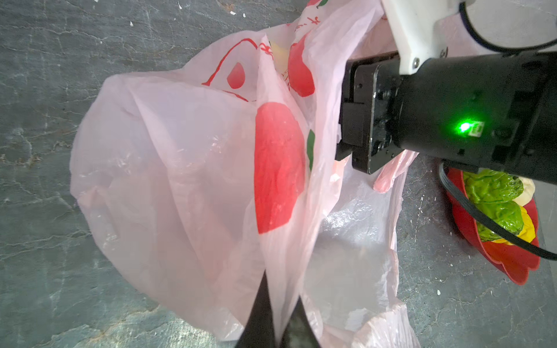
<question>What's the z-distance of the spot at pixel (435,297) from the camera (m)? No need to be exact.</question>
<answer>0.29</answer>
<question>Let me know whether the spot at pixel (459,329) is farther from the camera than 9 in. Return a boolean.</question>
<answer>True</answer>
